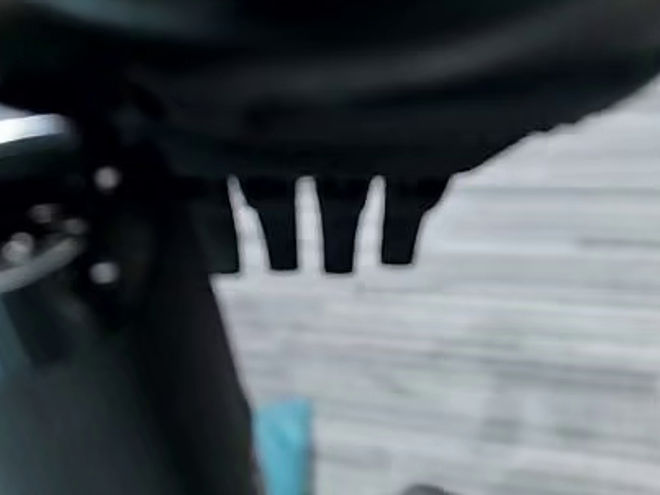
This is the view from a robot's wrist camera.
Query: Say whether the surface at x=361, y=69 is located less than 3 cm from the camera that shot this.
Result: no
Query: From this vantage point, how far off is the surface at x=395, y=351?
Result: 0.596 m
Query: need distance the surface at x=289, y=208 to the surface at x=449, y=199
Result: 0.572 m
